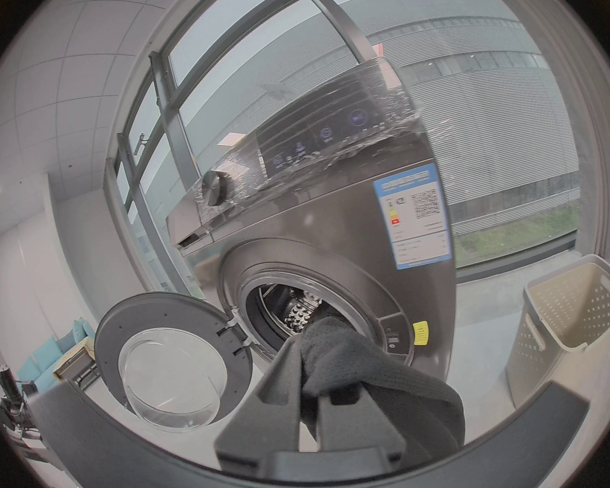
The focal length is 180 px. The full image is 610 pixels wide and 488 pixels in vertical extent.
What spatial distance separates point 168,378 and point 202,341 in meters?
0.155

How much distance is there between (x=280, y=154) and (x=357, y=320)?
0.270 metres

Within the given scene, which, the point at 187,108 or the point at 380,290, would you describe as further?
the point at 187,108

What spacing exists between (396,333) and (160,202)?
8.395 feet

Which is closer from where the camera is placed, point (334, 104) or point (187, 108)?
point (334, 104)

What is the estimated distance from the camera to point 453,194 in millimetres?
707

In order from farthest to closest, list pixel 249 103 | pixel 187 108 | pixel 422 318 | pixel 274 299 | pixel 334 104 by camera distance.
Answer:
pixel 187 108 → pixel 249 103 → pixel 274 299 → pixel 422 318 → pixel 334 104

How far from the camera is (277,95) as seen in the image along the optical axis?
0.830 metres

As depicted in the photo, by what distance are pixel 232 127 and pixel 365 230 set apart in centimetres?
128.1

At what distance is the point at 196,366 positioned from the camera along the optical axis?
35.4 centimetres

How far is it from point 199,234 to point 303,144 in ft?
0.946

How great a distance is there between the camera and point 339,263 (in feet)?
0.784

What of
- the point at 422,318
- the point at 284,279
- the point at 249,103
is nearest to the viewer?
the point at 422,318

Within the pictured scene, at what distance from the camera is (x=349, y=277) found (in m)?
0.242

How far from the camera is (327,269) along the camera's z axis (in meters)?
0.254

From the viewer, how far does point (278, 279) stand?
0.299 metres

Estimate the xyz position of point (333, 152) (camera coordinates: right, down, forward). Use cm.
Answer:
(2.9, -9.6, 17.1)

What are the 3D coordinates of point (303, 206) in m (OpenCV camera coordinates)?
(-0.001, -0.047, 0.221)

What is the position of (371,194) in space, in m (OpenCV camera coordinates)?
(0.073, -0.054, 0.181)

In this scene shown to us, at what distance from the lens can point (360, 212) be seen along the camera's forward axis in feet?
0.637

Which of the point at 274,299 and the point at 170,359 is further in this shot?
the point at 274,299

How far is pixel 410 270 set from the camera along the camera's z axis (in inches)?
7.69

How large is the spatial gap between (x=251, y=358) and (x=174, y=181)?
6.111 feet
